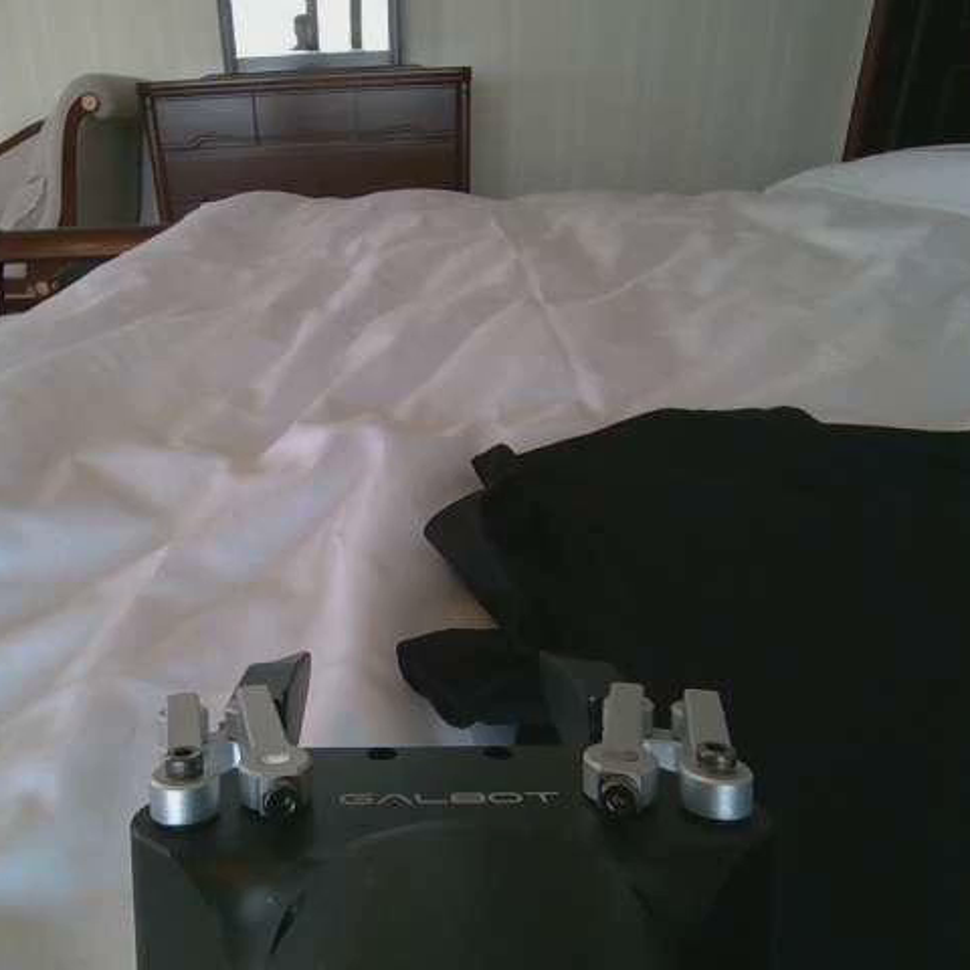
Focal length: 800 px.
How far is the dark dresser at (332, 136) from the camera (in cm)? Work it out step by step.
True span ≈ 111.5 cm
Edges: (152, 154), (468, 124)
Span in the image = sqrt((468 - 152)^2 + (154 - 124)^2) = 317 px
Distance from the camera = focal length * true span / span in the image = 800 * 111.5 / 317 = 281.4 cm
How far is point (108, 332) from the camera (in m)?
0.606
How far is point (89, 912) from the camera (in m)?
0.193
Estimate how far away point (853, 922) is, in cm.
17.9
